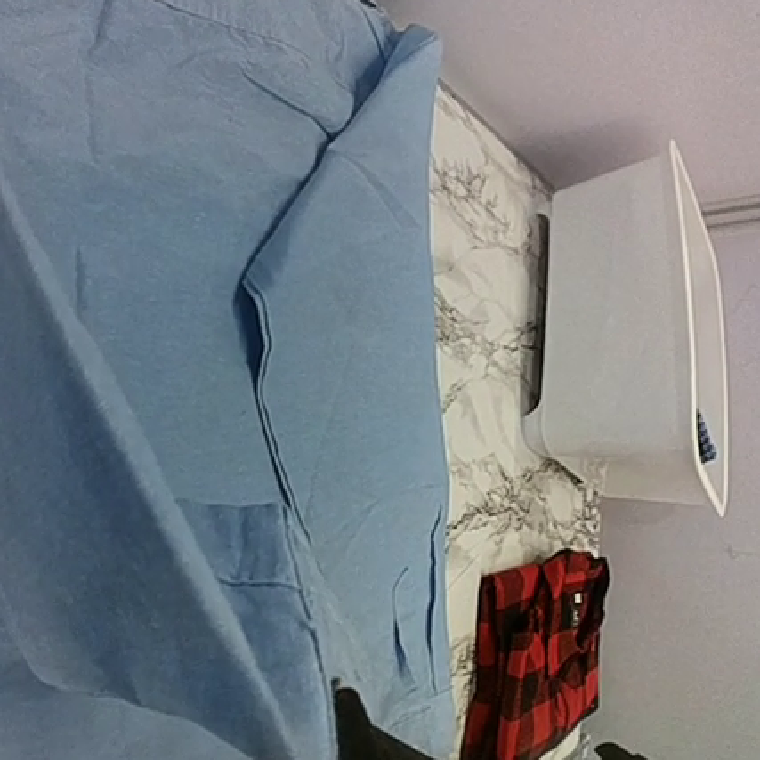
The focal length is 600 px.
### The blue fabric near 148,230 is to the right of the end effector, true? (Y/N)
N

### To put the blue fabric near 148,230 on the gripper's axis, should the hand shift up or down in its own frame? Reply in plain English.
It's up in the gripper's frame.

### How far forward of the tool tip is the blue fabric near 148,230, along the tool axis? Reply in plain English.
Something like 21.2 centimeters.

